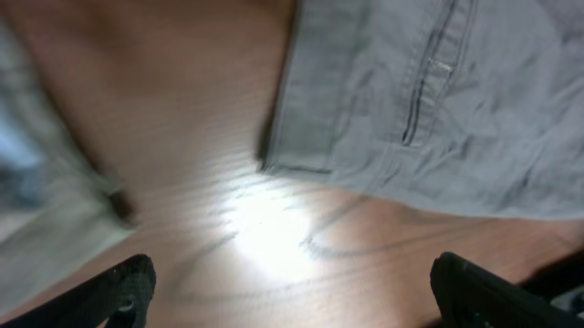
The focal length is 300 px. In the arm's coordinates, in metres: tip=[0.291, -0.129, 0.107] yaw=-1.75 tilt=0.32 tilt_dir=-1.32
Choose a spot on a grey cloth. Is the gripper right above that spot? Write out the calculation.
Grey cloth: at (431, 109)
Where the gripper would land: (243, 161)
Gap right in the image ≈ 0.146 m
Gap up in the image ≈ 0.031 m
Image right, in the arm's axes = (cos(yaw), sin(yaw)) = (cos(-1.75), sin(-1.75)) = (-0.178, -0.984)
Image up, in the arm's axes = (-sin(yaw), cos(yaw)) = (0.984, -0.178)
Move = gap right × image right + gap up × image up = 0.146 × (-0.178, -0.984) + 0.031 × (0.984, -0.178) = (0.005, -0.149) m
Target = tip + move = (0.291, -0.129) + (0.005, -0.149) = (0.296, -0.278) m
Length of the move = √(0.005² + (-0.149)²) = 0.149 m
Lined up (within 0.02 m)? 0.149 ≥ 0.02, so no
